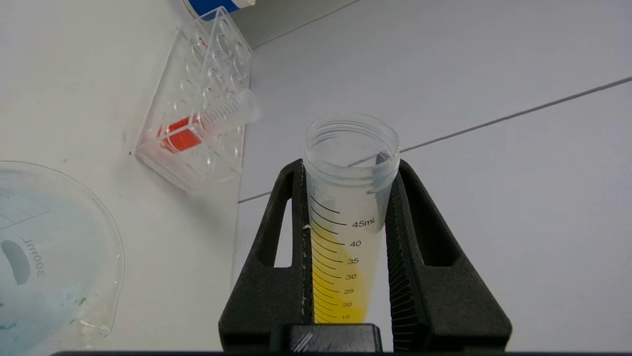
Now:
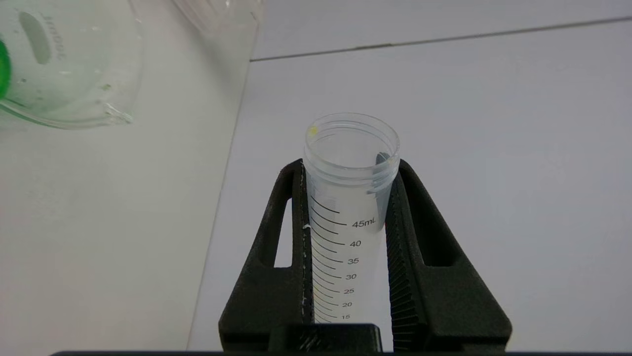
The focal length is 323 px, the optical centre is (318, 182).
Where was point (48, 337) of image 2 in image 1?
out of view
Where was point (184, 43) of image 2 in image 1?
[172, 207]
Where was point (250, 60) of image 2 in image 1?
[237, 202]
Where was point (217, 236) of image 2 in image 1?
out of view
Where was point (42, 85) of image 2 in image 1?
[21, 304]
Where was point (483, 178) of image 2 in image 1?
[494, 276]
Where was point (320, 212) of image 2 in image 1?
moved
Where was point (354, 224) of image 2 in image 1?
moved
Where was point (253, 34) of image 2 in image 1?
[237, 178]
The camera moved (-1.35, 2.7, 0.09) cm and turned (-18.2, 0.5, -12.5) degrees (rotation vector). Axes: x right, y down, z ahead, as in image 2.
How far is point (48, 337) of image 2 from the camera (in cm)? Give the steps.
Same point in image 1: out of view, so can't triangulate
Depth by eye ≈ 20.8 cm
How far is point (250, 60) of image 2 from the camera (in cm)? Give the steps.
Same point in image 1: (237, 202)
Lens distortion: small
With the camera's turn undone = (237, 202) rotated by (18.2, -0.5, 12.5) degrees = (240, 79)
Parallax in y = 79 - 60 = 19 px
Pixels from centre = 79 - 182 = -103 px
Depth = (focal length × move down - pixels from centre × move ahead) / parallax = (323 × 2.7 - (-103) × 0.09) / 19 = (872.1 - (-9.27)) / 19 = 881.37 / 19 = 46.4 cm
